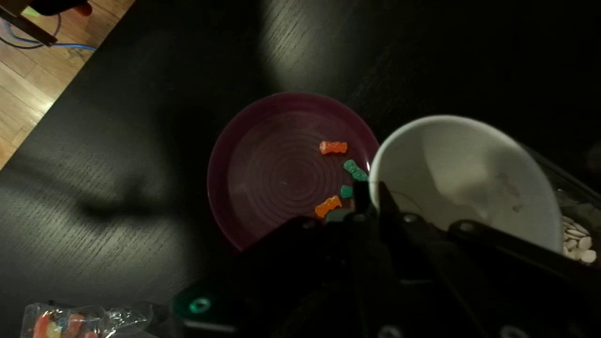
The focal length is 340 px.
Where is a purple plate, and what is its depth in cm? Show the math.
Location: (272, 177)
Endpoints: (214, 216), (346, 106)
Size in pixels = sqrt((346 - 214)^2 + (216 - 106)^2) = 172 px
Real size: about 18.1 cm
Distance = focal length * real size / size in pixels = 340 * 18.1 / 172 = 35.8 cm
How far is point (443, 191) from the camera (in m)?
0.193
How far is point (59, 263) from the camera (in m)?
0.359
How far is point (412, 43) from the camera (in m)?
0.393
